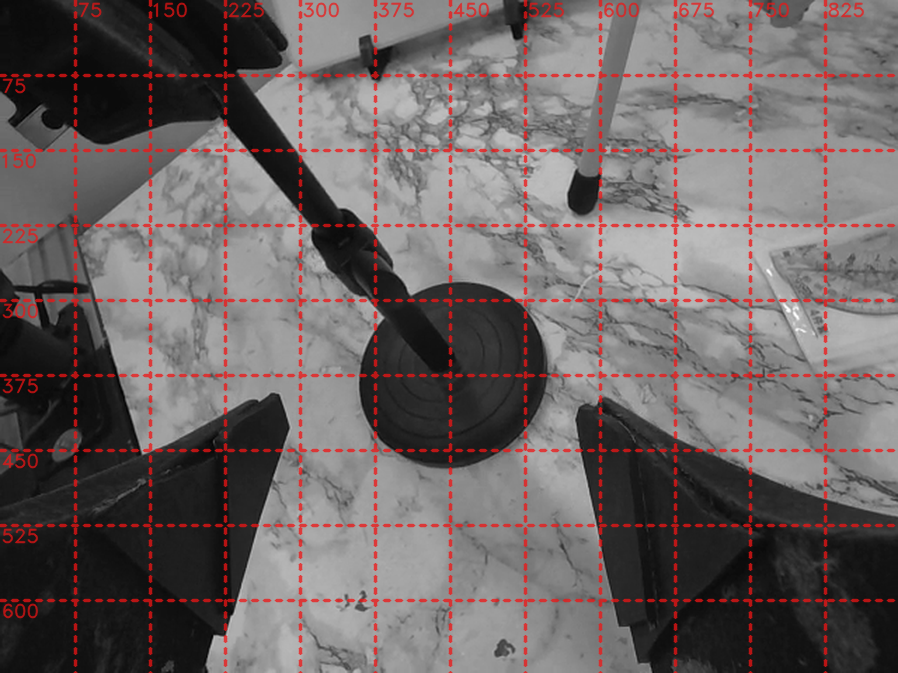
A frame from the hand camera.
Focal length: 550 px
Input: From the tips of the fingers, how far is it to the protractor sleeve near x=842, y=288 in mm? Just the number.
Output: 238
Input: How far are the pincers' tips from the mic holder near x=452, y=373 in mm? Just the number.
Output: 160
